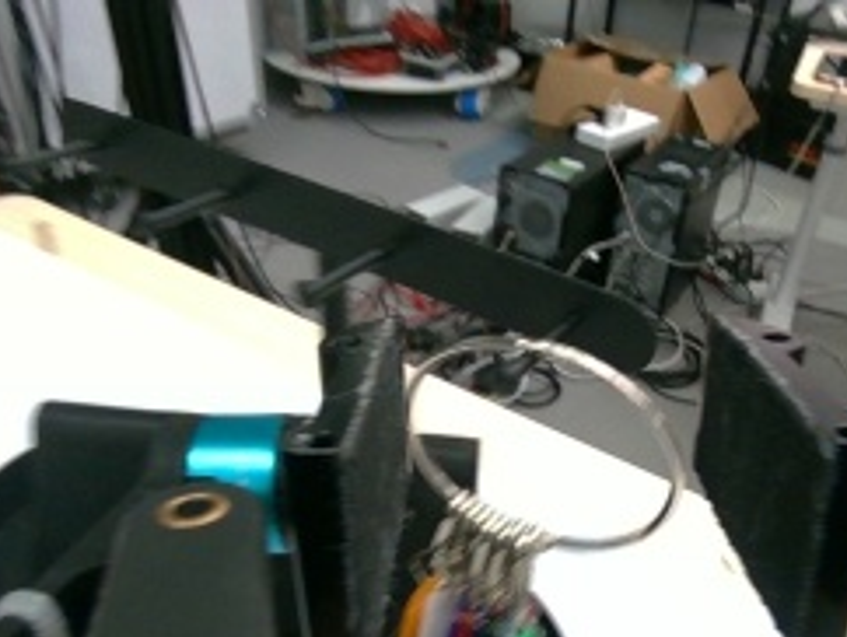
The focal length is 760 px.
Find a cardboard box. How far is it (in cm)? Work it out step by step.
Position in the image: (600, 71)
Edge pixels: (541, 78), (750, 104)
Span in the image = sqrt((750 - 541)**2 + (104 - 78)**2) = 211 px
True span ~ 67.6 cm
Depth = focal length * true span / span in the image = 760 * 67.6 / 211 = 243.5 cm
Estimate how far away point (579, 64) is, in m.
2.405
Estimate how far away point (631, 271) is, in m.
1.698
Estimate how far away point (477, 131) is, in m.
2.652
